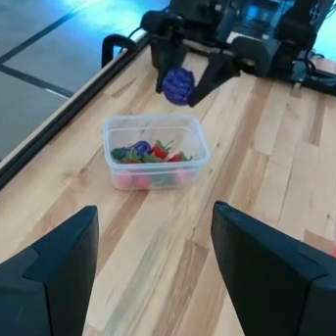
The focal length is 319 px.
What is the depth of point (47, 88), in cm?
213.5
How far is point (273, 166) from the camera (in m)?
0.635
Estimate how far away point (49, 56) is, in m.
2.413
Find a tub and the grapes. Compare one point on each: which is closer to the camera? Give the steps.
Tub: at (156, 151), depth ≈ 59.8 cm
Grapes: at (178, 84), depth ≈ 44.0 cm
Depths: 44.0 < 59.8
Closer: grapes
